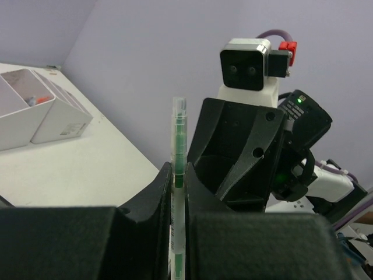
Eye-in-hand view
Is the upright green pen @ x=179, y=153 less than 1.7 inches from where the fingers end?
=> Yep.
